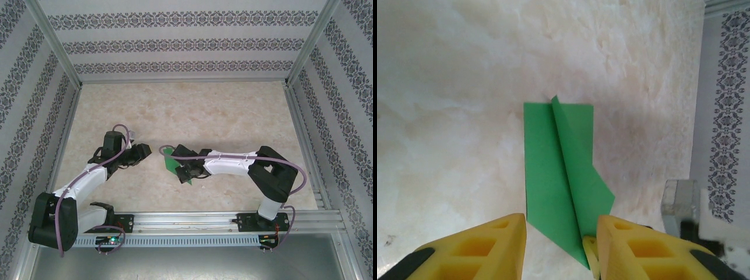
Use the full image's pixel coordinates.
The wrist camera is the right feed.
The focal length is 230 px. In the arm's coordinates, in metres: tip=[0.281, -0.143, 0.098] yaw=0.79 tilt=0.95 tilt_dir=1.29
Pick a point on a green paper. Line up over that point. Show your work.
Green paper: pixel (552, 175)
Spot straight below the gripper: (459, 189)
Error right in the image ≈ 0.088 m
Error up in the image ≈ -0.004 m
Image right, in the arm's axes = (cos(yaw), sin(yaw)) = (cos(0.79), sin(0.79)) = (0.704, 0.710)
Image up, in the arm's axes = (-sin(yaw), cos(yaw)) = (-0.710, 0.704)
Move = error right × image right + error up × image up = 0.088 × (0.704, 0.710) + (-0.004) × (-0.710, 0.704) = (0.065, 0.060) m
Goal = tip + move = (0.281, -0.143) + (0.065, 0.060) = (0.346, -0.083) m
Distance to move = √(0.065² + 0.060²) = 0.088 m
Already lined up (within 0.02 m)? 0.088 ≥ 0.02, so no
